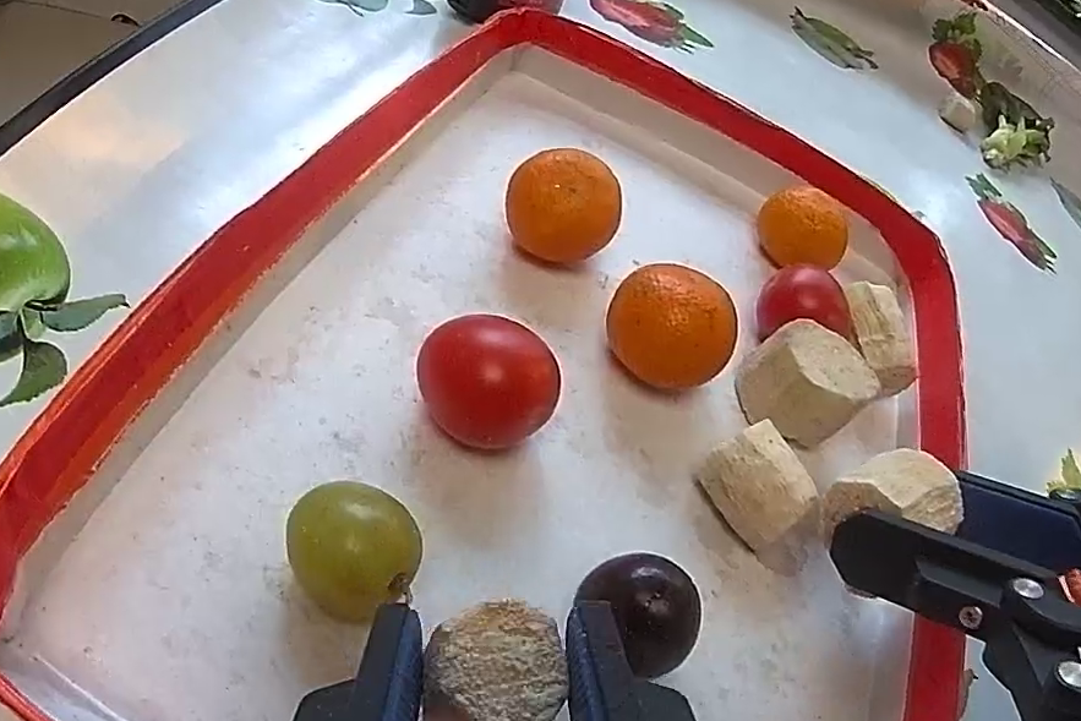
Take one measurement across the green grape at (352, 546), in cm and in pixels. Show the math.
Actual span ≈ 2.6 cm
Edge pixels: (297, 586), (406, 508)
Span in pixels = √((406 - 297)² + (586 - 508)²) = 134 px
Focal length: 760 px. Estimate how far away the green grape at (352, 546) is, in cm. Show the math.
Depth = focal length × actual span / span in pixels = 760 × 2.6 / 134 = 14.7 cm
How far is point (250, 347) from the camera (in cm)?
18.6
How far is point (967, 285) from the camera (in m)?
0.318
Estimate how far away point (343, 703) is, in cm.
9.2
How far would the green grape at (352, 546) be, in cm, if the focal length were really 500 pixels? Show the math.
Depth = focal length × actual span / span in pixels = 500 × 2.6 / 134 = 9.7 cm
